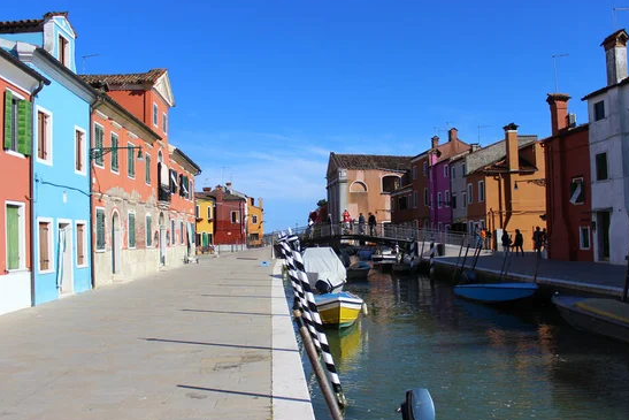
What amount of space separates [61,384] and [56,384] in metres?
0.05

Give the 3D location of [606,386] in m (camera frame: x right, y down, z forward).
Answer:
(4.95, 2.98, 9.62)

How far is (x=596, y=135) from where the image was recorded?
26.0m

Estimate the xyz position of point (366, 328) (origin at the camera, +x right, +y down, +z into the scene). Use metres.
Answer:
(1.45, 3.32, 16.06)

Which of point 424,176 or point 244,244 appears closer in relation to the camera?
point 424,176

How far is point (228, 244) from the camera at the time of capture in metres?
73.5

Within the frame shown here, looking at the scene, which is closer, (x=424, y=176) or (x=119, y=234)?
(x=119, y=234)

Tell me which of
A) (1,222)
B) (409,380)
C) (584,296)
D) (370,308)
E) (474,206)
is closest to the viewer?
(409,380)

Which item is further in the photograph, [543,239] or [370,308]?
[543,239]

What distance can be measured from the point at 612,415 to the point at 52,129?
14373 millimetres

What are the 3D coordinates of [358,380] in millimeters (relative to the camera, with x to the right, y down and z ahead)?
(772, 3006, 10109)

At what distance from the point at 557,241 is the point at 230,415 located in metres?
27.4

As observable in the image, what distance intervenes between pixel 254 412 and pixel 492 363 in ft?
24.6

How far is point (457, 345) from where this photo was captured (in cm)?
1343

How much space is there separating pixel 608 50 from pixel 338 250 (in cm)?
3185

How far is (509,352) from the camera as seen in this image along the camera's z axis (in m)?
12.6

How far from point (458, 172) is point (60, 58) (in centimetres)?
3485

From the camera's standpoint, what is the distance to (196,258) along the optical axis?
36969mm

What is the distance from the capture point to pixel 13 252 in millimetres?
13038

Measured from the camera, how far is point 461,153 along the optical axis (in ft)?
165

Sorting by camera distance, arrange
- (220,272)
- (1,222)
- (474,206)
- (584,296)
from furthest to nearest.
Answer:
(474,206) → (220,272) → (584,296) → (1,222)

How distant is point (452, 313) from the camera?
1913 centimetres

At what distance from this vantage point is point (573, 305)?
14.8 m
